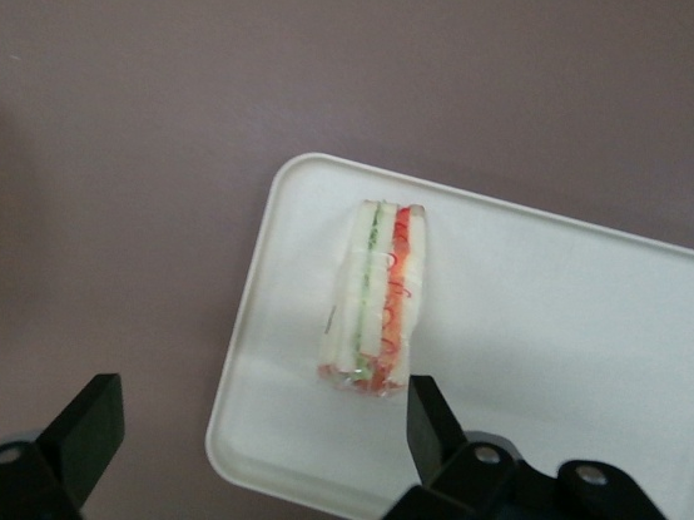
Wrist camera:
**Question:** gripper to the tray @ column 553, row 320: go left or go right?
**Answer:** right

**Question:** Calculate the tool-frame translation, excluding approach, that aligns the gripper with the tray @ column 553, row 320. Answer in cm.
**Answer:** right 20 centimetres, then down 5 centimetres

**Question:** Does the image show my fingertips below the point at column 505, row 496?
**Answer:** no

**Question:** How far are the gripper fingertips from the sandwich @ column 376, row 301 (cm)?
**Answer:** 15 centimetres

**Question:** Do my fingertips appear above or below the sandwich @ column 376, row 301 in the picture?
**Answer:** below

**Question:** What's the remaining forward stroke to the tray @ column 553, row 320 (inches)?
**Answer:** 8 inches

